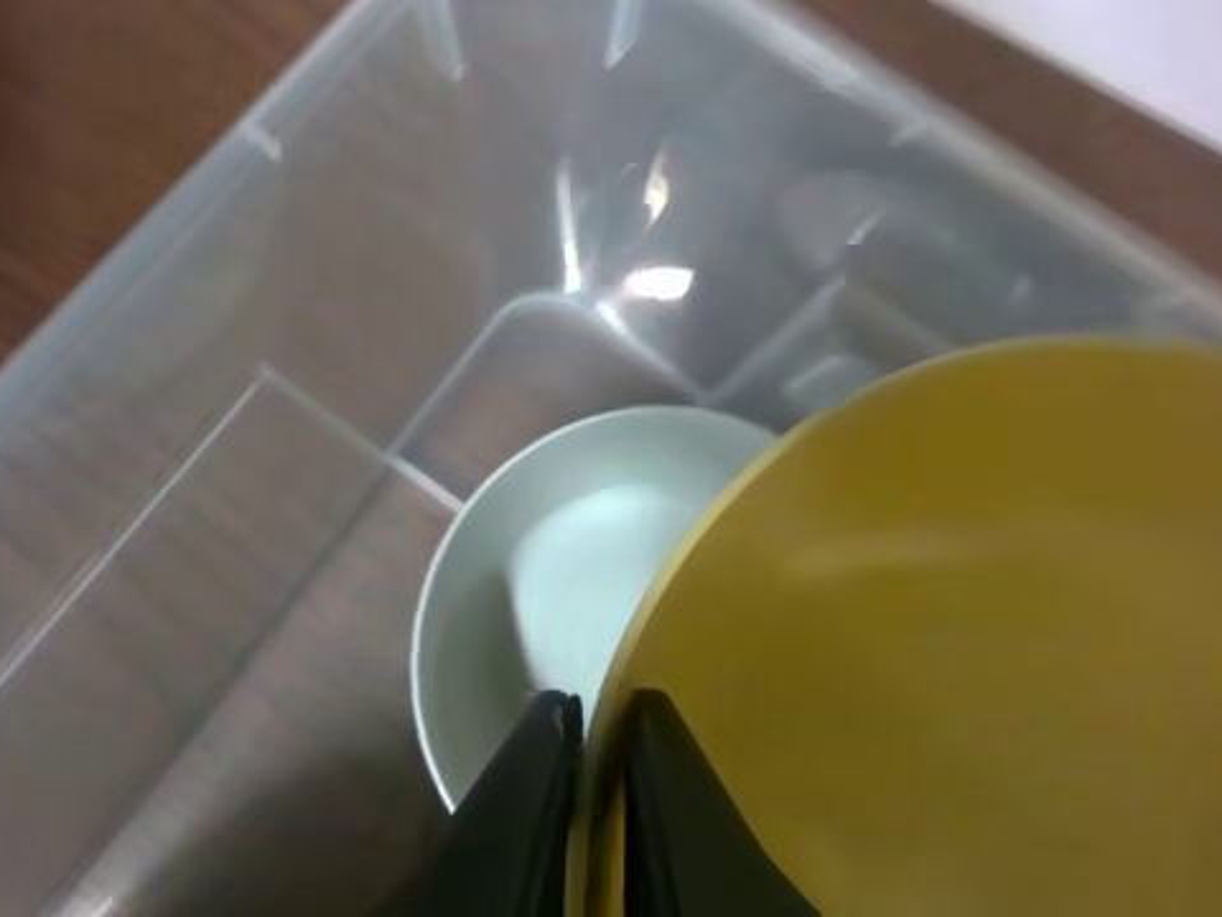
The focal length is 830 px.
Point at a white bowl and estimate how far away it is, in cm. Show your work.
Location: (568, 526)
Edges: (426, 763), (661, 408)
Span in pixels = sqrt((661 - 426)**2 + (763 - 408)**2) = 426 px
True span ~ 11.5 cm
Distance from the camera = focal length * true span / span in pixels = 830 * 11.5 / 426 = 22.4 cm
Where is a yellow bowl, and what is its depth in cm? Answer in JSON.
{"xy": [1022, 638], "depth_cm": 12.9}
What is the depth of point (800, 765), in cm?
12.5
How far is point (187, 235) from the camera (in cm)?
12.5
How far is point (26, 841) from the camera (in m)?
0.220
